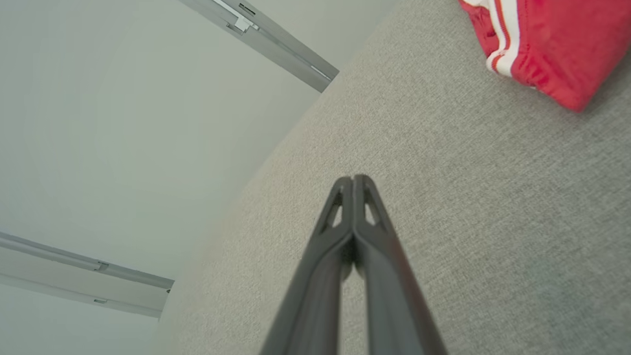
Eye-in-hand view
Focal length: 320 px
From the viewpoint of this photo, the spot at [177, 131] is 83.5 cm away.
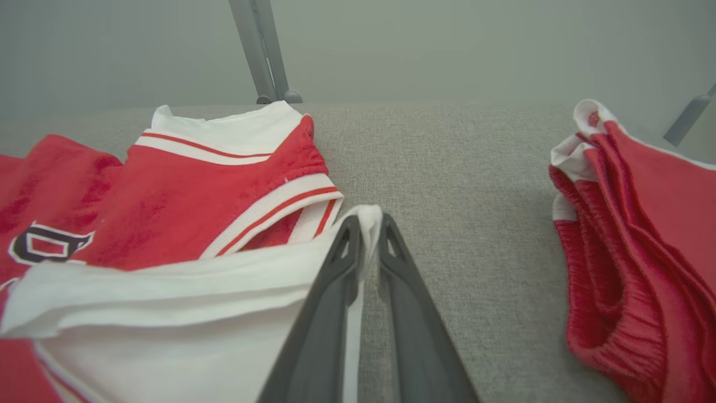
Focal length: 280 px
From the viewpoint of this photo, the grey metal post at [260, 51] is 56.4 cm away.
